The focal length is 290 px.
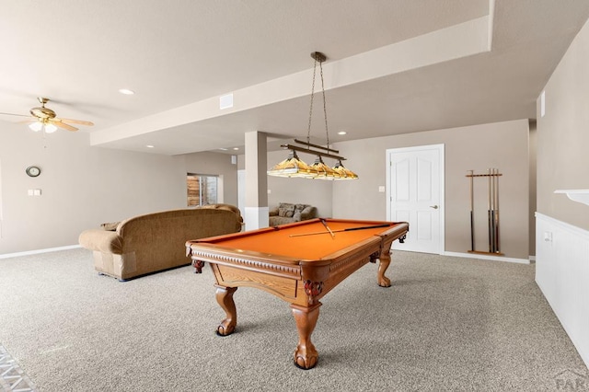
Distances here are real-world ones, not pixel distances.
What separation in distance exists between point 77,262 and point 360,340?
4880mm

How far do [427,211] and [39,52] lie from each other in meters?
5.86

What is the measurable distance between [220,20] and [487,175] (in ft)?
15.3

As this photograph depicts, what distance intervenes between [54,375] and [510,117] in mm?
5928

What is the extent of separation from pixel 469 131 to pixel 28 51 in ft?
19.7

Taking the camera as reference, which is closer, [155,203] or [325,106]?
[325,106]

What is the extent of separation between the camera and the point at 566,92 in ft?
7.86

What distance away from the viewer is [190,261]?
14.9 ft

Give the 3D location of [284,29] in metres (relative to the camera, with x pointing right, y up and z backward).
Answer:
(-0.08, 1.40, -2.43)

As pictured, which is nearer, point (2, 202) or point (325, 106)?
point (325, 106)

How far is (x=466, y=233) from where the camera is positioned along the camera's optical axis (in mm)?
5020

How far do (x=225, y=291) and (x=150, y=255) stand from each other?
2.23m

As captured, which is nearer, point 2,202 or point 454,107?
point 454,107

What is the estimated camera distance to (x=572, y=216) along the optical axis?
228 centimetres

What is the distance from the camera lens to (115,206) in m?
7.08

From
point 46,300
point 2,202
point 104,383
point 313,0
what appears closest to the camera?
point 104,383

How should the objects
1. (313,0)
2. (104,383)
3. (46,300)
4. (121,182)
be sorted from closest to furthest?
(104,383) < (313,0) < (46,300) < (121,182)

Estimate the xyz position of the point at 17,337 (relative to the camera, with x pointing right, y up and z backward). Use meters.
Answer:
(-2.20, -1.12, -2.29)

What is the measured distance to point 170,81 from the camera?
3.56 m

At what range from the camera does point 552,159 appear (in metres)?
2.83

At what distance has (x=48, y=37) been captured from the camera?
8.37 feet

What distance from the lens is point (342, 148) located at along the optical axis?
21.0 ft

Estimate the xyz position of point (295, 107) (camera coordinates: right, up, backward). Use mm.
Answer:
(18, 1150, -3734)
